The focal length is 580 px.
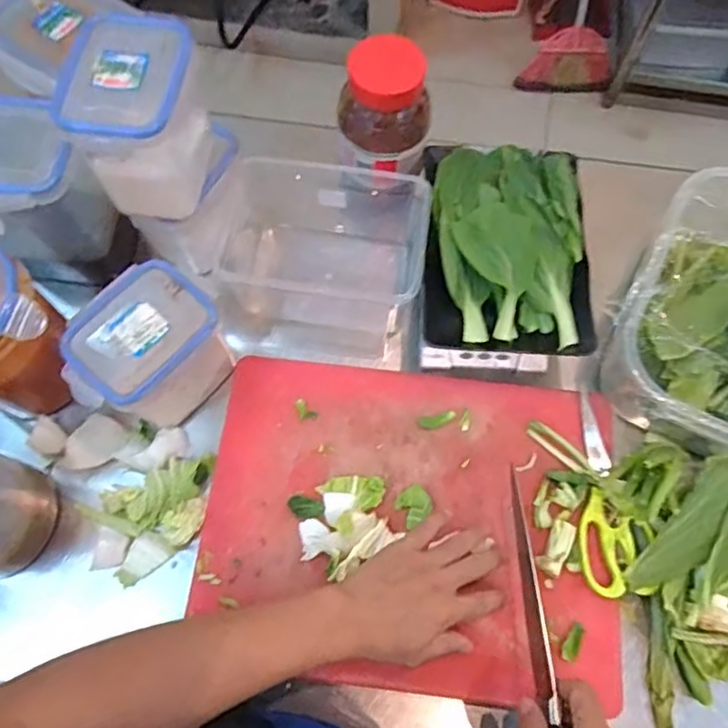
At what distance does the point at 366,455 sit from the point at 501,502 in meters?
0.14

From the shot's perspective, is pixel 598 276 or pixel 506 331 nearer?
pixel 506 331

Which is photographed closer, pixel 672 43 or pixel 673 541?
pixel 673 541

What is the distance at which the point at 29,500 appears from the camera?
537 millimetres

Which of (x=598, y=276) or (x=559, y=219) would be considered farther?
(x=598, y=276)

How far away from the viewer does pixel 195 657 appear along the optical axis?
386 mm

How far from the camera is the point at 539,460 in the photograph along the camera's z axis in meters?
0.59

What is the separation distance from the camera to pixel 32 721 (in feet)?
1.06

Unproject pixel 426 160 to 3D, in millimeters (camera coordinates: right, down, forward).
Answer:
(71, -231, 661)

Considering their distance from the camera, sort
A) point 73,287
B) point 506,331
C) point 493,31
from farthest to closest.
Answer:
point 493,31 > point 73,287 > point 506,331

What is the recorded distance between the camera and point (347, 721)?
0.53 metres

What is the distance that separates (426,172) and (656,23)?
134.0 centimetres

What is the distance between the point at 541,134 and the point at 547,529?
61.97 inches

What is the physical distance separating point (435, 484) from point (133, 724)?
0.33 metres

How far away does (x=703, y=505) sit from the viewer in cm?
53.7

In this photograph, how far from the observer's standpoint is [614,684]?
516 millimetres

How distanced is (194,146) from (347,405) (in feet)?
0.95

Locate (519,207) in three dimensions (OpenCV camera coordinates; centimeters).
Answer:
(15.9, -16.0, 59.7)

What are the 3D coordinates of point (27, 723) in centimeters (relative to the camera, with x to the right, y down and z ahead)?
(-18.5, 19.8, 32.0)

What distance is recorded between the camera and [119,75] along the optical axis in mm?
466

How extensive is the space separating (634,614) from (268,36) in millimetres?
1847

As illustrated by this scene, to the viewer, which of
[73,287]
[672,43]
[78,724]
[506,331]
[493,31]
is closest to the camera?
[78,724]

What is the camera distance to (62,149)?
0.51 meters
